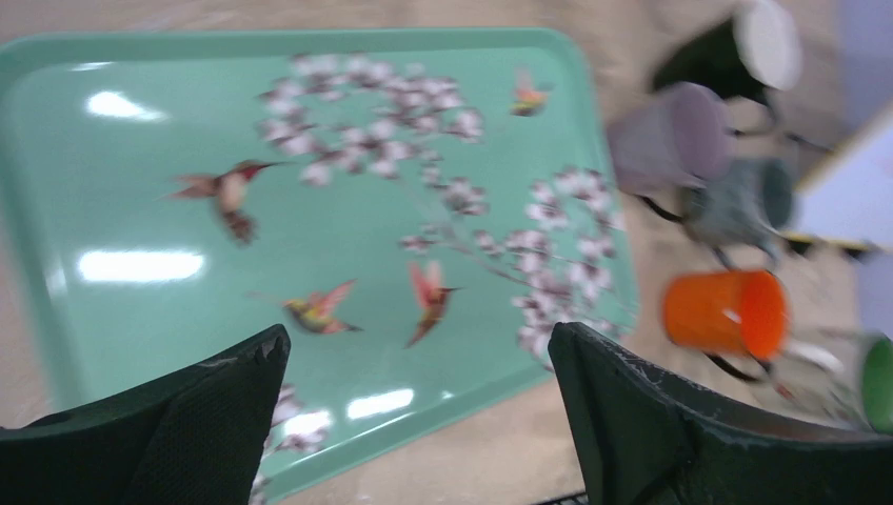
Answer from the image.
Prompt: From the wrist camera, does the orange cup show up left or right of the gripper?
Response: Right

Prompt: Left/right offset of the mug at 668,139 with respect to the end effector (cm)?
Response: Right 19.1 cm

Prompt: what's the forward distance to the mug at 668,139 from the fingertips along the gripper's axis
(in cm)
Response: 25.1 cm

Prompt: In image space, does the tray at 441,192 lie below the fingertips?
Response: No

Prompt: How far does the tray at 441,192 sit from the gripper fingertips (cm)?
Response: 23.8 cm

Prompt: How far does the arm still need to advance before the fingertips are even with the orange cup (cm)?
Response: 16.7 cm

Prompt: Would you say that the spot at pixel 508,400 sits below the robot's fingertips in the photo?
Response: Yes

